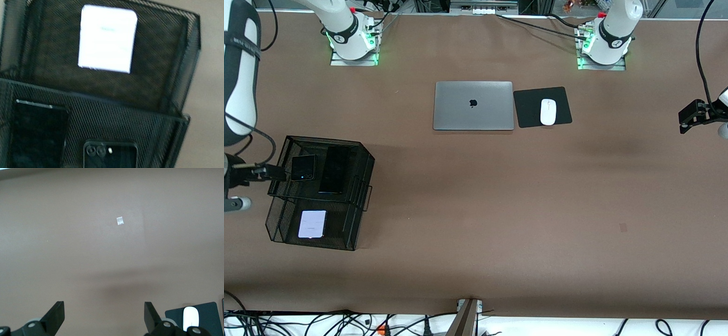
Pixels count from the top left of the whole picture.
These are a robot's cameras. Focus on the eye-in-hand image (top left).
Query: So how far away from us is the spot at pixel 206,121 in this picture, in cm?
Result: about 44.5 cm
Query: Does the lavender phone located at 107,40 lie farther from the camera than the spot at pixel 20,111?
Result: nope
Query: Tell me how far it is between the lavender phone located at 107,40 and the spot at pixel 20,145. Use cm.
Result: about 23.6 cm
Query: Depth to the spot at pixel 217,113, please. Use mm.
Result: about 441 mm
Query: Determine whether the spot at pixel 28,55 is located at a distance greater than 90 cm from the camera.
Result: nope
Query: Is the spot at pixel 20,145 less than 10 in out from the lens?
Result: nope
